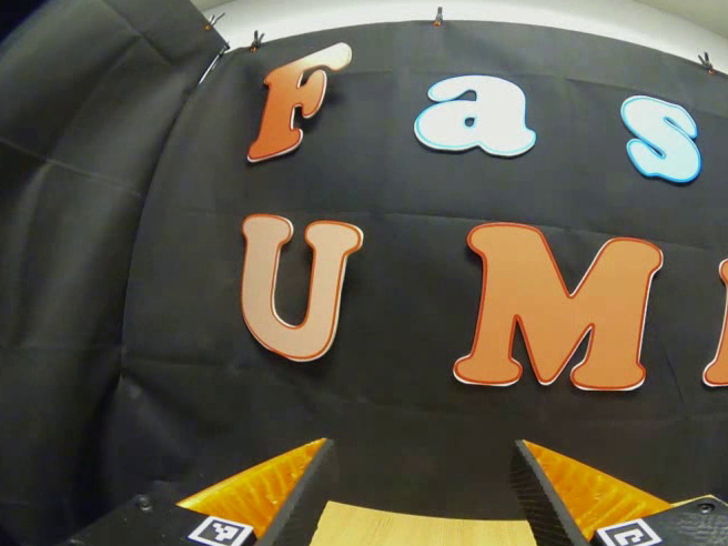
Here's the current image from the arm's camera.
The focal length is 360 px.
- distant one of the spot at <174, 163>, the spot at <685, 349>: The spot at <174, 163>
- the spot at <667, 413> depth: 29 centimetres
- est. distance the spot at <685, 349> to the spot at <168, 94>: 116 centimetres
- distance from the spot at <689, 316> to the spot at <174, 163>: 93 centimetres
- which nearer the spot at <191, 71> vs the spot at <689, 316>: The spot at <689, 316>
